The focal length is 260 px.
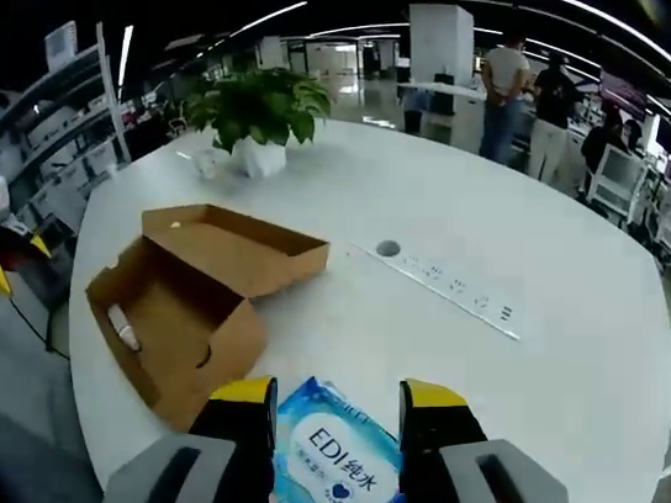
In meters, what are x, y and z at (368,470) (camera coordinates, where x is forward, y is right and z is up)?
(0.166, 0.028, -0.189)

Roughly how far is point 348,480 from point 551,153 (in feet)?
9.226

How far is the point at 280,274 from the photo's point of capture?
282 millimetres

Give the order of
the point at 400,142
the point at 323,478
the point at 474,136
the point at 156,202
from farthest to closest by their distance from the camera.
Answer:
the point at 474,136 > the point at 400,142 > the point at 156,202 > the point at 323,478

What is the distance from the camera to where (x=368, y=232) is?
18.22 inches

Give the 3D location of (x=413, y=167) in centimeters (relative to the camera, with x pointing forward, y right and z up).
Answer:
(67.1, 21.5, 23.3)

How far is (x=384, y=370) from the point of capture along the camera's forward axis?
0.273 m

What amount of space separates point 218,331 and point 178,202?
568 mm

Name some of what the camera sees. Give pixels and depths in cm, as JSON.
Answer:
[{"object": "open box", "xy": [196, 298], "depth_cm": 36.5}, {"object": "desk", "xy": [550, 237], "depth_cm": 42.4}]

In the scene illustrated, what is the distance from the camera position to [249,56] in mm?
4670

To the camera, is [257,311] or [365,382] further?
[257,311]

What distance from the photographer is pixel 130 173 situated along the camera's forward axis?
1004 millimetres

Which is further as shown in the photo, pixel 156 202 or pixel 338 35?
pixel 338 35

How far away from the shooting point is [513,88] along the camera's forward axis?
58.71 inches

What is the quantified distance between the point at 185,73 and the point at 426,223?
6.600m

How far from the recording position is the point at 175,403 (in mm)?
178

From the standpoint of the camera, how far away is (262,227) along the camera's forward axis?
43.1 cm

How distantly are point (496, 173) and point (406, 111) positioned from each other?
3.450 meters
